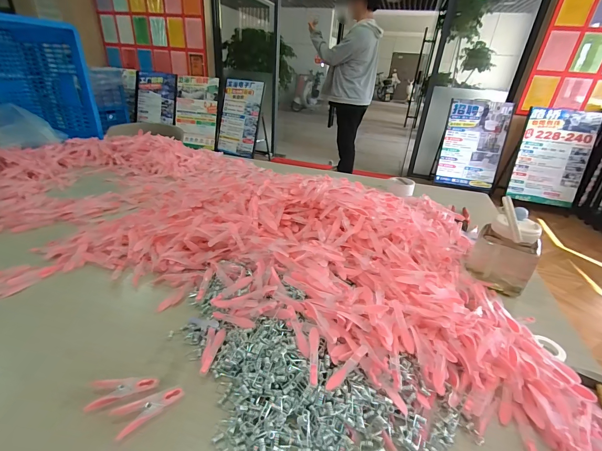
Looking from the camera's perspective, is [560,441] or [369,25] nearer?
[560,441]

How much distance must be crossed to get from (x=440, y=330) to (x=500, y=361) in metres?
0.083

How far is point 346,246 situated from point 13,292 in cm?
58.6

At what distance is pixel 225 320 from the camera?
1.532 feet

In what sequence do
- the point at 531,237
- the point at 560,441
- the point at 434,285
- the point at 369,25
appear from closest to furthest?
the point at 560,441, the point at 434,285, the point at 531,237, the point at 369,25

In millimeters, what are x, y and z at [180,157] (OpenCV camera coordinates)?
(-443, -252, 1104)

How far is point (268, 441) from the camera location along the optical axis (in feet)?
1.107

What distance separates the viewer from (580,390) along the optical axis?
0.396 meters

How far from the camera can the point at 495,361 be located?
426 mm

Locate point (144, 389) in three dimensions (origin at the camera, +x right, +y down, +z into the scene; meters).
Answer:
(-0.201, 0.212, 0.385)

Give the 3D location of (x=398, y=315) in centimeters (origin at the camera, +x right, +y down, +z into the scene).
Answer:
(14.7, 13.7, 45.2)

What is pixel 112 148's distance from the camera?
1094 millimetres

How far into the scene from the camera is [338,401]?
372 millimetres

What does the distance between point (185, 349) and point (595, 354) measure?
183.4cm

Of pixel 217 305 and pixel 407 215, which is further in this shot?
pixel 407 215

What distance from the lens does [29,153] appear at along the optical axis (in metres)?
0.913

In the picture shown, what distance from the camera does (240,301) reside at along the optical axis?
18.91 inches

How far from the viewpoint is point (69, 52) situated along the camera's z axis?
116.1 centimetres

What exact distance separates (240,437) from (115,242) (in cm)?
45.0

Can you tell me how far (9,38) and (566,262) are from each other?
3064 millimetres

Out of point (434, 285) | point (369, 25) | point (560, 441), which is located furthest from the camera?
point (369, 25)

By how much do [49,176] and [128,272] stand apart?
0.563 meters

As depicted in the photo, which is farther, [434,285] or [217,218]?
[217,218]
